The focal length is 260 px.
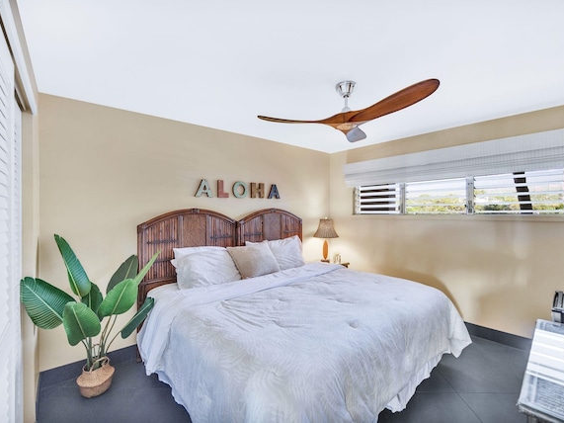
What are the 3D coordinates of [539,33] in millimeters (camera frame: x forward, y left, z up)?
(1444, -1491, 1030)

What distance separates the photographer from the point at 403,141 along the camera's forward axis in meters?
3.50

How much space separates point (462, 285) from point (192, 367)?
297 centimetres

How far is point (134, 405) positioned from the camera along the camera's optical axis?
6.58ft

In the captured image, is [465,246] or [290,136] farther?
[290,136]

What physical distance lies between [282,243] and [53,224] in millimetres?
2260

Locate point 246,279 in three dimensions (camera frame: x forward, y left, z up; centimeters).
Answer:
(273, 36, -70)

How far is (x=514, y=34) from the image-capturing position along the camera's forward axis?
1.46 meters

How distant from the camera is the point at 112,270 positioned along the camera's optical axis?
2582 mm

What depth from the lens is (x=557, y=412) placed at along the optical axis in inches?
34.5

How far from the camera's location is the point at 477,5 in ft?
4.18

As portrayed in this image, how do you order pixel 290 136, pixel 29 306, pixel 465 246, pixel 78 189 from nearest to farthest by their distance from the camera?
pixel 29 306 → pixel 78 189 → pixel 465 246 → pixel 290 136

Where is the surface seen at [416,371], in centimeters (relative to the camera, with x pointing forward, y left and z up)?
(187, -98, -116)

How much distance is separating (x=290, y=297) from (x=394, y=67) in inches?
76.1

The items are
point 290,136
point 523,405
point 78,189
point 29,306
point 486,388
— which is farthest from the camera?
point 290,136

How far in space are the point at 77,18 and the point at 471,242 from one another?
12.6 feet

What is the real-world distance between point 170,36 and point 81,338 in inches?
79.4

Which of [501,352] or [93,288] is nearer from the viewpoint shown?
[93,288]

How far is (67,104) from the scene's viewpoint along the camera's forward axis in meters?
2.39

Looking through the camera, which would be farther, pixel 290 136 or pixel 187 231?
pixel 290 136

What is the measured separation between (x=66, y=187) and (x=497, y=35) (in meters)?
3.35

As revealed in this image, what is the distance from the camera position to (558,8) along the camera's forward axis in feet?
4.18

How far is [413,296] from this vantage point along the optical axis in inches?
85.6
